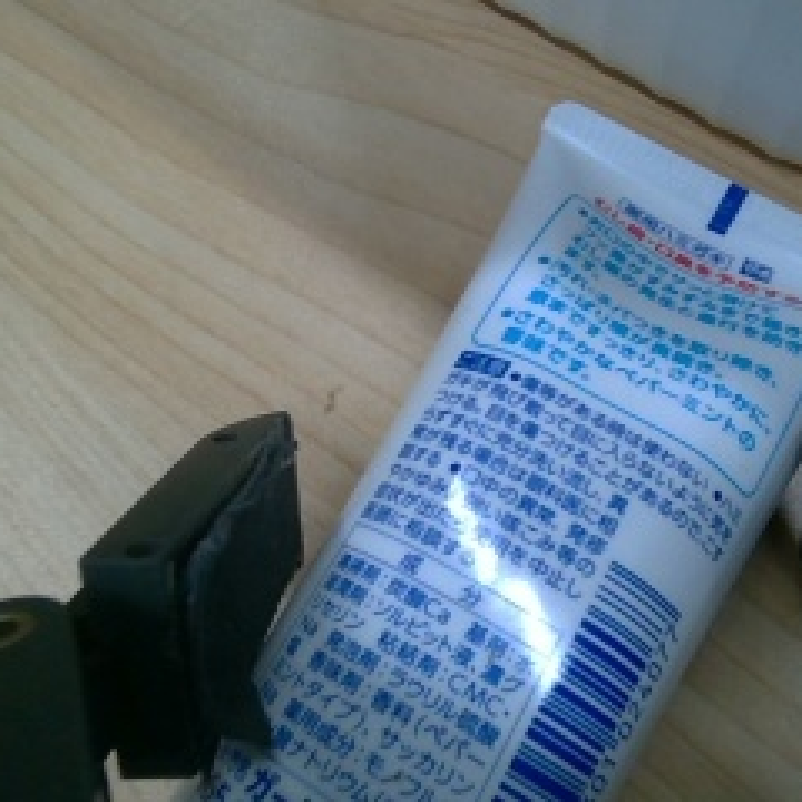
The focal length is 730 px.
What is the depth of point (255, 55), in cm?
13.3
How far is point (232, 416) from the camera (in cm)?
11.4
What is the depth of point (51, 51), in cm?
13.5
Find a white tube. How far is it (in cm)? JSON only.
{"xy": [670, 319], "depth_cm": 8.9}
